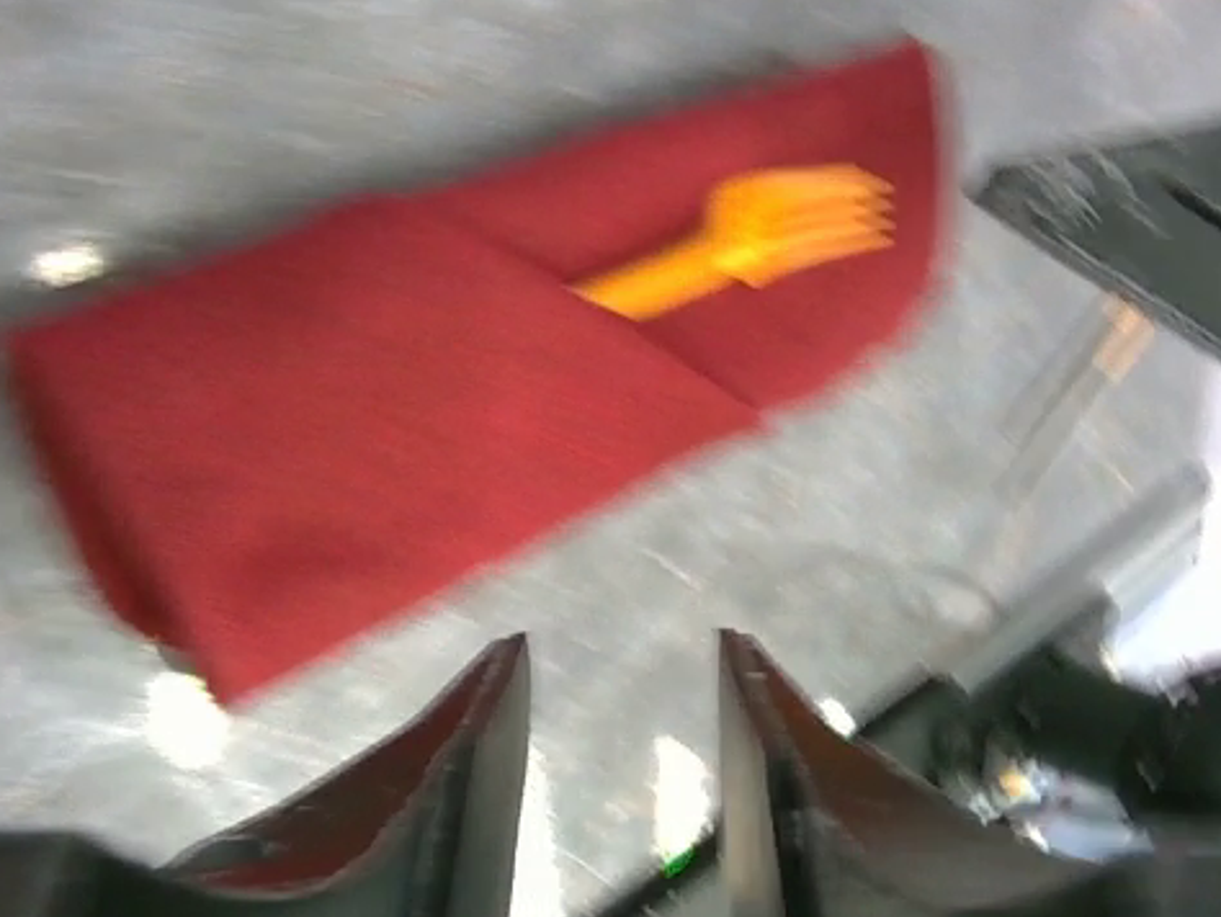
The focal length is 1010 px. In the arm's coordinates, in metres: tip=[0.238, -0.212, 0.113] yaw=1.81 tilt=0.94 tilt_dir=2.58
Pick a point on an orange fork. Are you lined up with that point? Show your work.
Orange fork: pixel (781, 220)
Spot straight below the gripper: (352, 548)
Offset right in the image: about 0.126 m
Offset up in the image: about 0.065 m
Image right, in the arm's axes = (cos(yaw), sin(yaw)) = (cos(1.81), sin(1.81)) = (-0.237, 0.972)
Image up, in the arm's axes = (-sin(yaw), cos(yaw)) = (-0.972, -0.237)
Move = offset right * image right + offset up * image up = 0.126 * (-0.237, 0.972) + 0.065 * (-0.972, -0.237) = (-0.093, 0.107) m
Goal = tip + move = (0.238, -0.212) + (-0.093, 0.107) = (0.145, -0.105) m
Length of the move = sqrt((-0.093)^2 + 0.107^2) = 0.142 m
Lined up (within 0.02 m)? 0.142 >= 0.02, so no
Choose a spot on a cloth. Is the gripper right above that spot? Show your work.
Cloth: pixel (294, 431)
Spot straight below the gripper: (352, 548)
Offset right in the image: about -0.010 m
Offset up in the image: about 0.025 m
Image right, in the arm's axes = (cos(yaw), sin(yaw)) = (cos(1.81), sin(1.81)) = (-0.237, 0.972)
Image up, in the arm's axes = (-sin(yaw), cos(yaw)) = (-0.972, -0.237)
Move = offset right * image right + offset up * image up = -0.010 * (-0.237, 0.972) + 0.025 * (-0.972, -0.237) = (-0.022, -0.016) m
Goal = tip + move = (0.238, -0.212) + (-0.022, -0.016) = (0.216, -0.228) m
Length of the move = sqrt((-0.022)^2 + (-0.016)^2) = 0.027 m
Lined up (within 0.02 m)? 0.027 >= 0.02, so no
